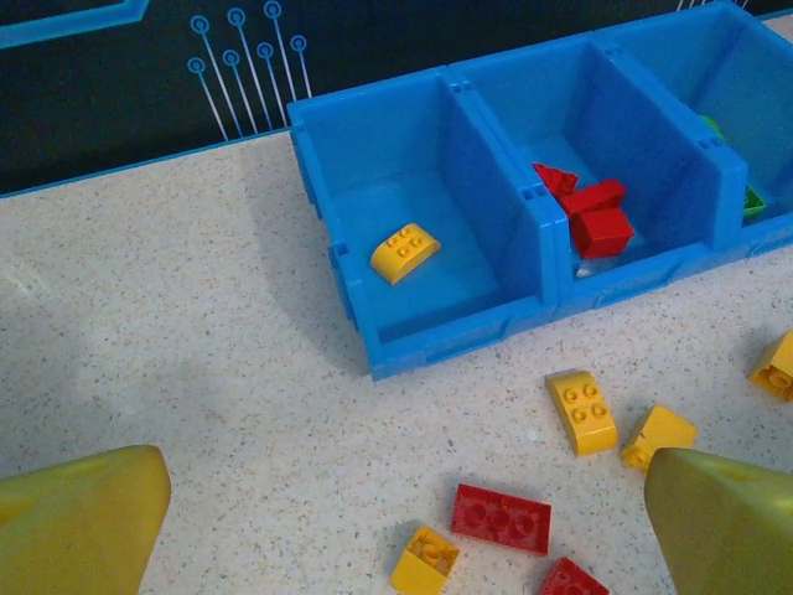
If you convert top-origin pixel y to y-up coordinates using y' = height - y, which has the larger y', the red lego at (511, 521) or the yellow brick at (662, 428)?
the yellow brick
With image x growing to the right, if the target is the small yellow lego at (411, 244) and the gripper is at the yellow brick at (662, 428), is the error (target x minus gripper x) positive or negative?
negative
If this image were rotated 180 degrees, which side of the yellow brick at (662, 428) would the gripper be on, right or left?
right
